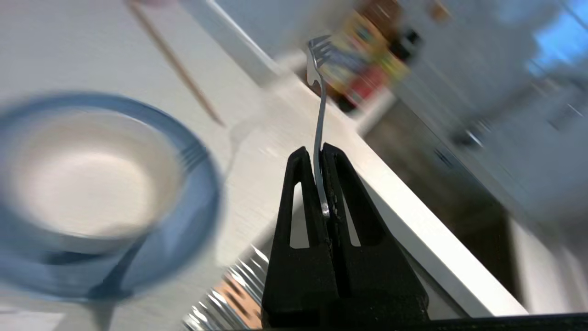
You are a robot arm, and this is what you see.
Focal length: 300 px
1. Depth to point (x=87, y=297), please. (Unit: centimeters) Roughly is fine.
22 centimeters.
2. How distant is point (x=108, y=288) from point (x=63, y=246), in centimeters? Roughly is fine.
5 centimeters.
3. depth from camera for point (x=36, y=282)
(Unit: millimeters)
218 millimeters.
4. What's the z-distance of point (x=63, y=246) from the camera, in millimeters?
236 millimeters.
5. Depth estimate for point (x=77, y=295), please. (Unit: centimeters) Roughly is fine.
22 centimeters.
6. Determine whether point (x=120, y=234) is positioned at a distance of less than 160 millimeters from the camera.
No.
